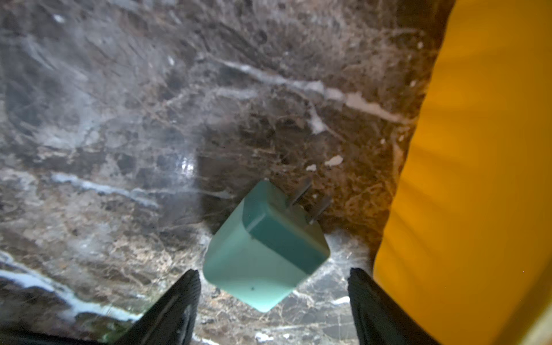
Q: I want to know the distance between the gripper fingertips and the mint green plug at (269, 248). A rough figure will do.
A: roughly 3 cm
